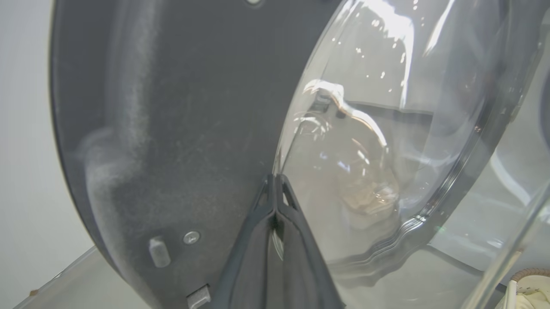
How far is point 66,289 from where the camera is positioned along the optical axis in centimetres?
48.2
